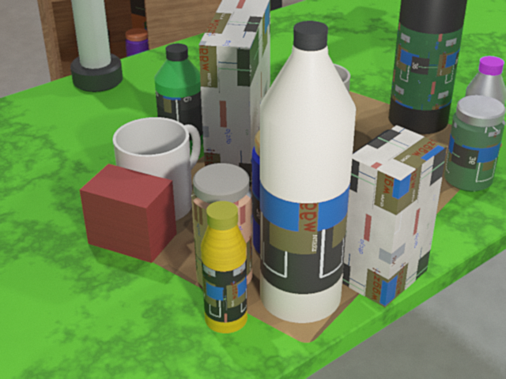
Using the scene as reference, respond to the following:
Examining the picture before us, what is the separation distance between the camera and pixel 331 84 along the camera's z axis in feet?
2.276

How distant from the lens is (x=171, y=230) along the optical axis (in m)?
0.934

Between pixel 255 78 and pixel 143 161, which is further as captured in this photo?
pixel 255 78

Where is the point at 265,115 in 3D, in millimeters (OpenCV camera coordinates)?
(11, -67, 713)

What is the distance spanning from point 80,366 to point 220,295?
0.154 metres

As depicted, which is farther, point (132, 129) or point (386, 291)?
point (132, 129)

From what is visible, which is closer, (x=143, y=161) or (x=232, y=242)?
(x=232, y=242)

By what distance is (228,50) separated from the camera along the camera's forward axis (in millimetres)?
923

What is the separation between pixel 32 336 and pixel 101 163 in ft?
1.077

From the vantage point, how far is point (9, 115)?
118.9 centimetres

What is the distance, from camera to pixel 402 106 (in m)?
1.125

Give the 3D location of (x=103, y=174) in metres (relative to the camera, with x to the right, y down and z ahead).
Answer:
(-0.173, -0.017, 0.914)

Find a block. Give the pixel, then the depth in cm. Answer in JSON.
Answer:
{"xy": [129, 212], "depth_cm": 87.5}

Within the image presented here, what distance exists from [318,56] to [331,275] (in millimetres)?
235

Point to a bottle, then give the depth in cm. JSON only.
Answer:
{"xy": [179, 90], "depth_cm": 105.0}

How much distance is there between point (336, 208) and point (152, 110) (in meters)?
0.523

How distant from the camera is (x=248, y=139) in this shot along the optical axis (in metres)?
0.988

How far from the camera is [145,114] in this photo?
119.0 centimetres

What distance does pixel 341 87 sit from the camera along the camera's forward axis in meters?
0.706
